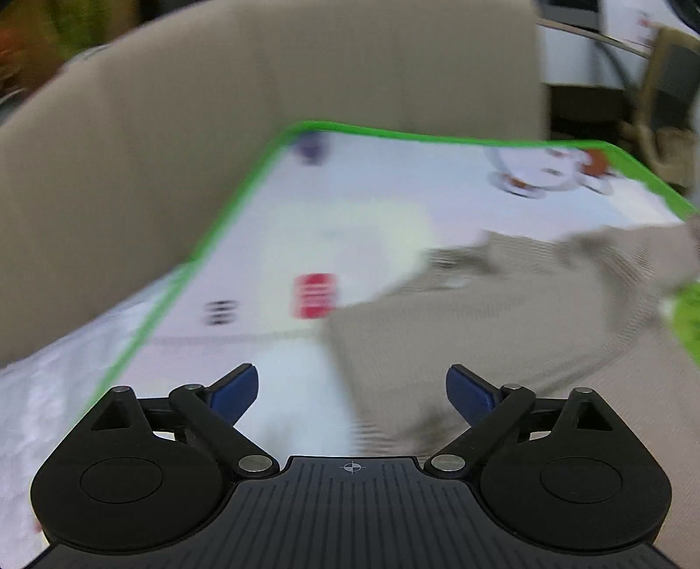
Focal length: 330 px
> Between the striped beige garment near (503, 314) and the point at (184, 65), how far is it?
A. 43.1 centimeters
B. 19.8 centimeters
A. 43.1 centimeters
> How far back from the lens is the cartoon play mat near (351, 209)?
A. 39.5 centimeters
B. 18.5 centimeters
A. 39.5 centimeters
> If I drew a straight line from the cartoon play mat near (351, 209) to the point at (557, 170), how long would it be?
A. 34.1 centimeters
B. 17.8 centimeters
A. 34.1 centimeters
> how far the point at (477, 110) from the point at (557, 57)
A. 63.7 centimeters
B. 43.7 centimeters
B. 43.7 centimeters
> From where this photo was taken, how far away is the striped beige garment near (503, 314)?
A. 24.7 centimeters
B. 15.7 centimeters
A. 24.7 centimeters
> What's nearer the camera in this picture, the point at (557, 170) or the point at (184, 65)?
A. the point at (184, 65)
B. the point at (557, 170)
A. the point at (184, 65)
